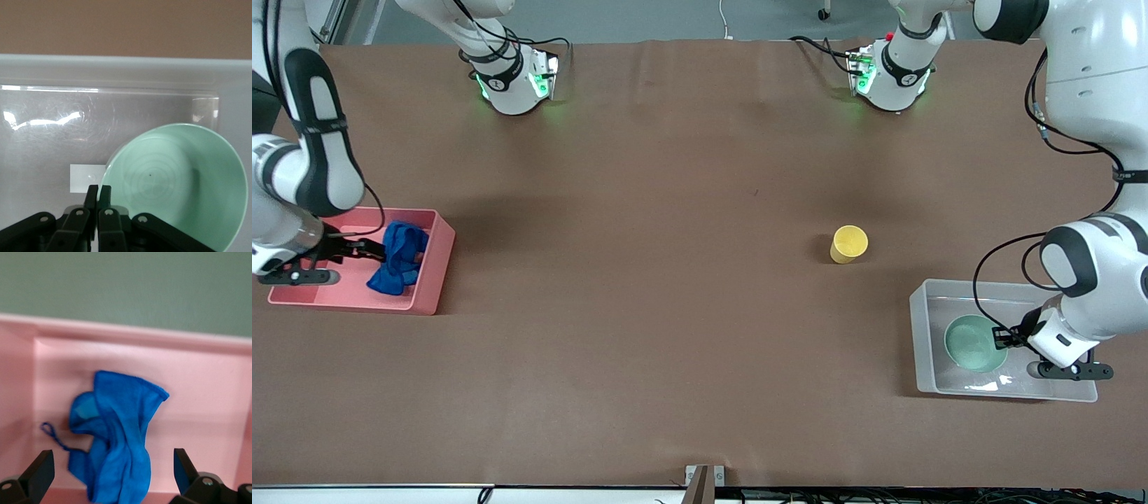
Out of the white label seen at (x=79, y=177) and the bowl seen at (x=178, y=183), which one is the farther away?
the white label

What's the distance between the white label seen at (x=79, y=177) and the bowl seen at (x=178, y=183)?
4.7 inches

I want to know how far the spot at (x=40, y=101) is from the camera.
9.3 inches

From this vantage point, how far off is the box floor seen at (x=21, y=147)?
9.4 inches

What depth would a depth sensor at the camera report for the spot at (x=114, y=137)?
9.7 inches

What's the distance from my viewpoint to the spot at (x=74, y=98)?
9.4 inches

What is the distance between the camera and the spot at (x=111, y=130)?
9.7 inches

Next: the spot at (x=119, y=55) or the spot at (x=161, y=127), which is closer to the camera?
the spot at (x=161, y=127)

